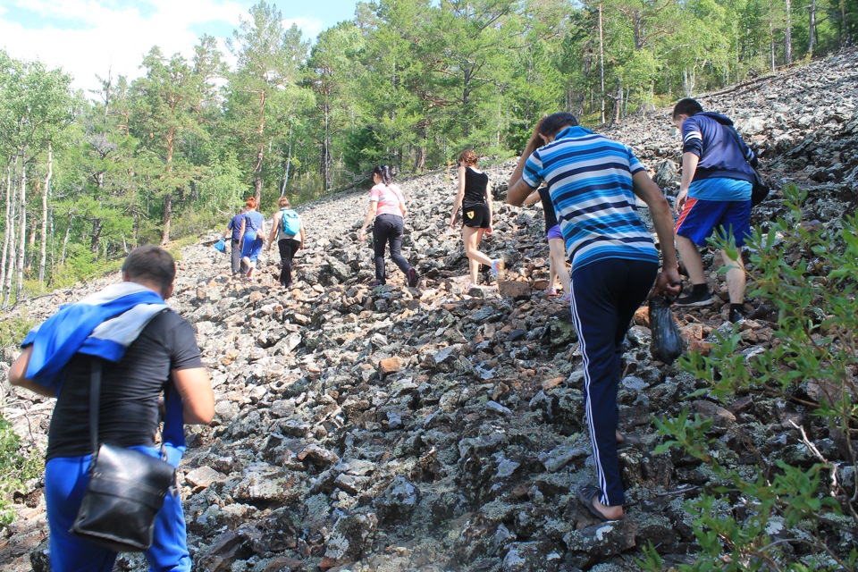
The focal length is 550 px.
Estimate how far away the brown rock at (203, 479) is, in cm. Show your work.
Edge pixels: (188, 483), (224, 474)
Actual span ≈ 29.7 cm
Span in pixels = sqrt((224 - 188)^2 + (483 - 474)^2) = 37 px
Depth = focal length * actual span / span in pixels = 550 * 29.7 / 37 = 441.5 cm
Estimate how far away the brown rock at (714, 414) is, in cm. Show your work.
Edge pixels: (694, 400), (731, 424)
Actual span ≈ 26.3 cm
Span in pixels = sqrt((731 - 694)^2 + (424 - 400)^2) = 44 px
Depth = focal length * actual span / span in pixels = 550 * 26.3 / 44 = 328.8 cm
